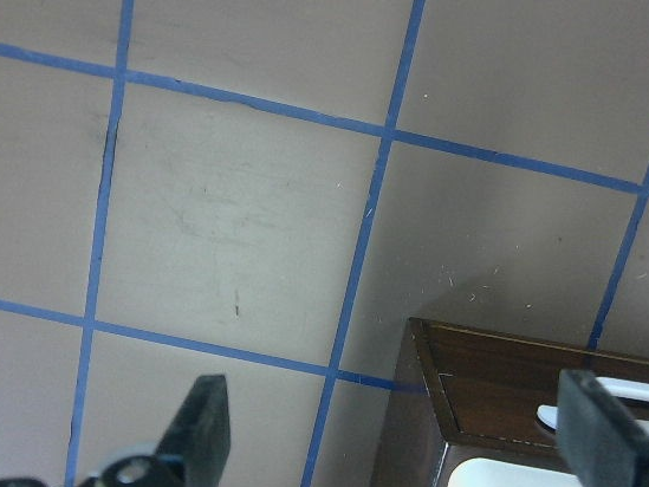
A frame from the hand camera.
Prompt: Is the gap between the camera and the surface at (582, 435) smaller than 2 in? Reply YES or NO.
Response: NO

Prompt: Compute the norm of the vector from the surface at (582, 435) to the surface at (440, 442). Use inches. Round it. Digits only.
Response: 9

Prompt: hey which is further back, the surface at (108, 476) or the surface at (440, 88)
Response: surface at (440, 88)

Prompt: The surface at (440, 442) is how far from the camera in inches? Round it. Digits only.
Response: 13

